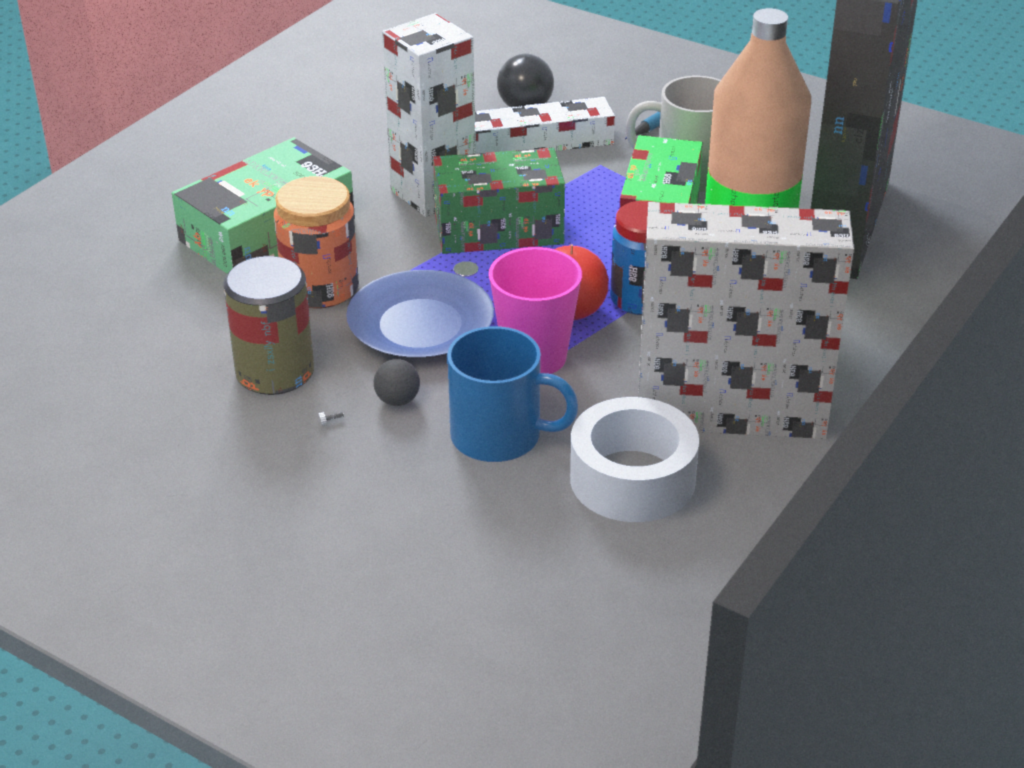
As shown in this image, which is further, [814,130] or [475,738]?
[814,130]

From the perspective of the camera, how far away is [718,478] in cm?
148.6

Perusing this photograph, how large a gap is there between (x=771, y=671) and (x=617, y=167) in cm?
105.3

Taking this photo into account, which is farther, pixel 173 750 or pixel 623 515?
pixel 173 750

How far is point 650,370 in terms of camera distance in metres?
1.50

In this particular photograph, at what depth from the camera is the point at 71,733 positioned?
239.4cm

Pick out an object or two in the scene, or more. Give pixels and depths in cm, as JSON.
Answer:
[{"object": "box", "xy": [744, 315], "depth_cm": 145.0}]

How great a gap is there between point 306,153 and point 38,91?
1.60 meters

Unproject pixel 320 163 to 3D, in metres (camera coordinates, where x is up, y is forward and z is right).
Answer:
(0.231, 1.785, -0.201)

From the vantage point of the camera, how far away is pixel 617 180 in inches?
73.61

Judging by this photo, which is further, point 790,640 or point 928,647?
point 928,647

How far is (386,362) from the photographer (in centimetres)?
155.2

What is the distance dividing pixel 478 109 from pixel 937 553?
0.96 meters

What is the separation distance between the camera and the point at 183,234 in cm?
176.5

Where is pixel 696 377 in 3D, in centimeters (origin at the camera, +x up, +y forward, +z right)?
(0.6, 149.6, 16.2)

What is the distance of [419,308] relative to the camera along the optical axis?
167.7cm

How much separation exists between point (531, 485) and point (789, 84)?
423mm

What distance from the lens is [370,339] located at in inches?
63.81
